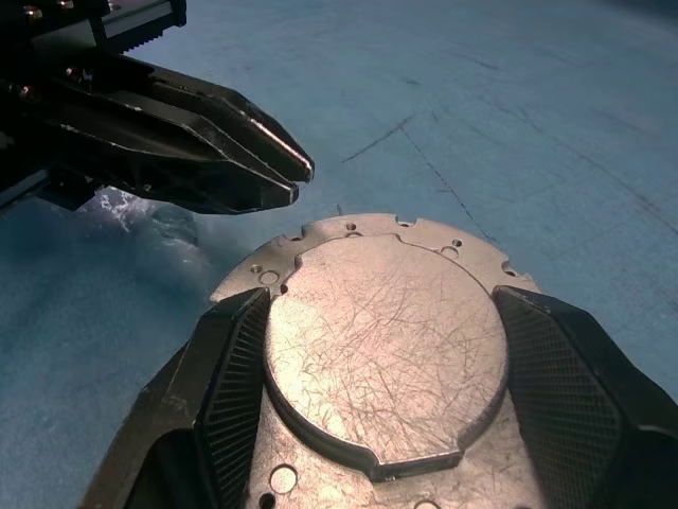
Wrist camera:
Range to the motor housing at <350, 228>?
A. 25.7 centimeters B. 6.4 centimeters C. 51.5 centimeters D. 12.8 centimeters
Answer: D
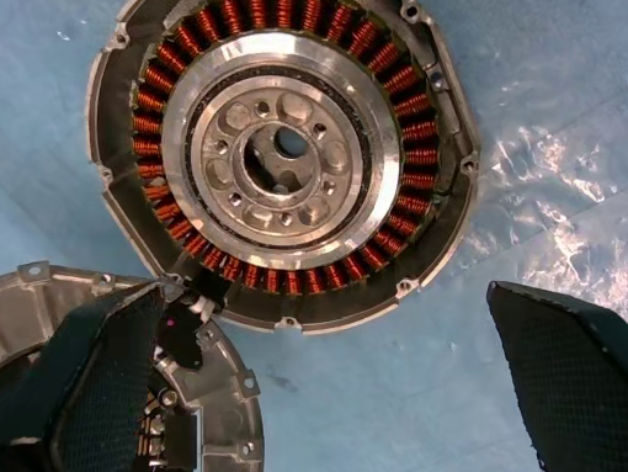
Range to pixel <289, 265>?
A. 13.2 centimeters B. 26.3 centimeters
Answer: A
